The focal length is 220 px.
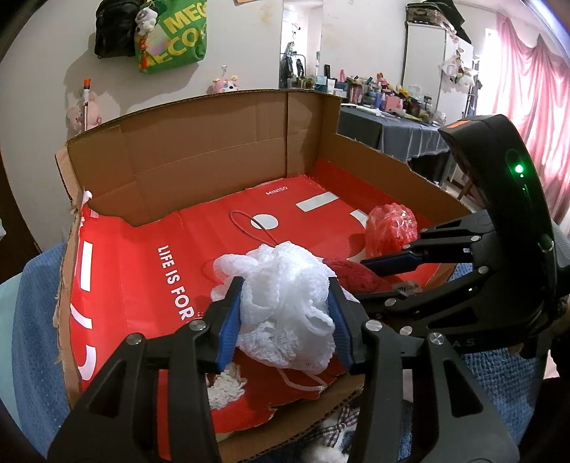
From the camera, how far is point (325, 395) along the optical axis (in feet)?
0.317

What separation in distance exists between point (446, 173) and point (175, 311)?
209.9cm

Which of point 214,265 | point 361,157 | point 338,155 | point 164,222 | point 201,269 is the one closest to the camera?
point 214,265

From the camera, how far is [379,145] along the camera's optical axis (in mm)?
810

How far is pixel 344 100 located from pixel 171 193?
1.267 metres

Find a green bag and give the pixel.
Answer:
(171, 38)

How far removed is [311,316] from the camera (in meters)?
0.092

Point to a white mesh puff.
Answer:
[285,306]

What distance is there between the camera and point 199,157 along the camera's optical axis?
9.59 inches

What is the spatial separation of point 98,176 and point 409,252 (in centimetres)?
31.0

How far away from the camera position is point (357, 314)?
0.086 metres

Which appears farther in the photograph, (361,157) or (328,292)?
(361,157)

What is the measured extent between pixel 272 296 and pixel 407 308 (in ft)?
0.244

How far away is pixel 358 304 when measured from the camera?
0.304ft

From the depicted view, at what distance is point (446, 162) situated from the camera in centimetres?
141.5

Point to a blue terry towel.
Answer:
(32,320)

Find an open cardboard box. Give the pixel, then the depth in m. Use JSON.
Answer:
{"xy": [213, 156], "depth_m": 0.254}

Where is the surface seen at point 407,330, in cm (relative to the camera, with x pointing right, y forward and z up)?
(6.3, 8.9, -5.2)

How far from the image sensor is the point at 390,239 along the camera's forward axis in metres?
0.177

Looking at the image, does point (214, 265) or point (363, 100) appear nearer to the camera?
point (214, 265)

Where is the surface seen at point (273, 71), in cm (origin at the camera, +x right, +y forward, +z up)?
(-5.6, 102.9, 89.5)
